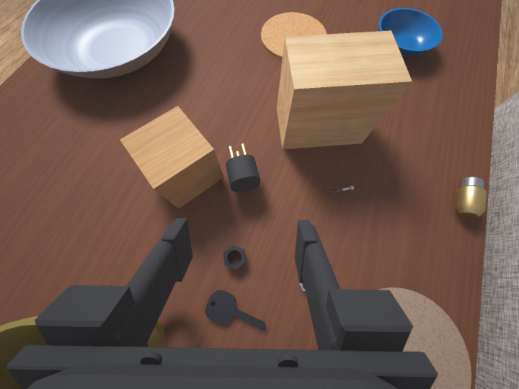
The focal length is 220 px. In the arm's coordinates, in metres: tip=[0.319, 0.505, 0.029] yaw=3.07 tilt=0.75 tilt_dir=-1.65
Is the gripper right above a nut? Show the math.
Nut: at (228, 254)
Going straight down, the gripper lands at: (249, 252)
Gap right in the picture ≈ -0.019 m
Gap up in the picture ≈ -0.003 m
Picture right, in the arm's axes = (cos(yaw), sin(yaw)) = (cos(3.07), sin(3.07)) = (-0.997, 0.072)
Picture up, in the arm's axes = (-sin(yaw), cos(yaw)) = (-0.072, -0.997)
Move = gap right × picture right + gap up × picture up = -0.019 × (-0.997, 0.072) + (-0.003) × (-0.072, -0.997) = (0.019, 0.002) m
New position = tip + move = (0.319, 0.505) + (0.019, 0.002) = (0.338, 0.507) m
Length of the move = √(0.019² + 0.002²) = 0.019 m
Lined up (within 0.02 m)? 0.019 < 0.02, so yes
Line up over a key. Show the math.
Key: at (228, 310)
Going straight down, the gripper lands at: (249, 252)
Gap right in the picture ≈ -0.017 m
Gap up in the picture ≈ -0.050 m
Picture right, in the arm's axes = (cos(yaw), sin(yaw)) = (cos(3.07), sin(3.07)) = (-0.997, 0.072)
Picture up, in the arm's axes = (-sin(yaw), cos(yaw)) = (-0.072, -0.997)
Move = gap right × picture right + gap up × picture up = -0.017 × (-0.997, 0.072) + (-0.050) × (-0.072, -0.997) = (0.021, 0.049) m
New position = tip + move = (0.319, 0.505) + (0.021, 0.049) = (0.340, 0.554) m
Length of the move = √(0.021² + 0.049²) = 0.053 m
Lined up before moving (within 0.02 m)? 0.053 ≥ 0.02, so no
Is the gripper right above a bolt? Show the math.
Bolt: at (349, 188)
Going straight down, the gripper lands at: (249, 252)
Gap right in the picture ≈ 0.103 m
Gap up in the picture ≈ 0.065 m
Picture right, in the arm's axes = (cos(yaw), sin(yaw)) = (cos(3.07), sin(3.07)) = (-0.997, 0.072)
Picture up, in the arm's axes = (-sin(yaw), cos(yaw)) = (-0.072, -0.997)
Move = gap right × picture right + gap up × picture up = 0.103 × (-0.997, 0.072) + 0.065 × (-0.072, -0.997) = (-0.107, -0.057) m
New position = tip + move = (0.319, 0.505) + (-0.107, -0.057) = (0.212, 0.448) m
Length of the move = √((-0.107)² + (-0.057)²) = 0.121 m
Lined up (within 0.02 m)? 0.121 ≥ 0.02, so no
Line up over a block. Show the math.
Block: at (174, 157)
Going straight down, the gripper lands at: (249, 252)
Gap right in the picture ≈ -0.061 m
Gap up in the picture ≈ 0.070 m
Picture right, in the arm's axes = (cos(yaw), sin(yaw)) = (cos(3.07), sin(3.07)) = (-0.997, 0.072)
Picture up, in the arm's axes = (-sin(yaw), cos(yaw)) = (-0.072, -0.997)
Move = gap right × picture right + gap up × picture up = -0.061 × (-0.997, 0.072) + 0.070 × (-0.072, -0.997) = (0.056, -0.074) m
New position = tip + move = (0.319, 0.505) + (0.056, -0.074) = (0.375, 0.431) m
Length of the move = √(0.056² + (-0.074)²) = 0.093 m
Lined up before moving (within 0.02 m)? 0.093 ≥ 0.02, so no
